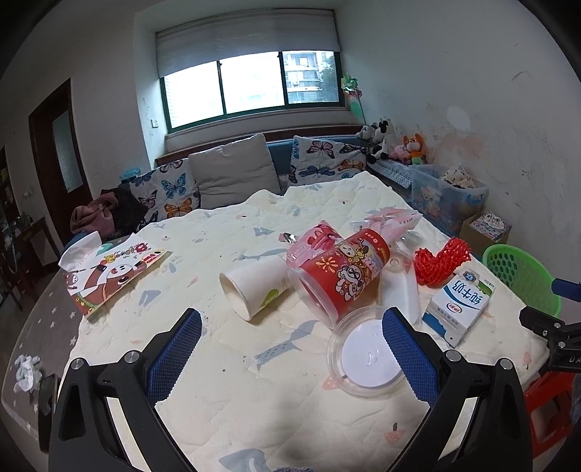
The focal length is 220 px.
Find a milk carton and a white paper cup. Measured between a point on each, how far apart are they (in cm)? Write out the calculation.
Milk carton: pixel (454, 308), depth ≈ 20.2 cm
White paper cup: pixel (251, 285), depth ≈ 26.9 cm
Gap in the image plane ≈ 24.2 cm
Depth gap = 26.9 - 20.2 = 6.7 cm
Total distance = √(gap in the image plane² + depth gap²) = √(24.2² + 6.7²) = 25.1 cm
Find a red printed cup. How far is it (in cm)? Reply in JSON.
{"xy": [329, 281], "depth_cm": 22.8}
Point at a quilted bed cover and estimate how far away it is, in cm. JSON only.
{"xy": [245, 407], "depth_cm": 18.7}
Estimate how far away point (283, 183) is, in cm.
168.7
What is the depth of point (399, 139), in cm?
143.7
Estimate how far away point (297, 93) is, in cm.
208.7
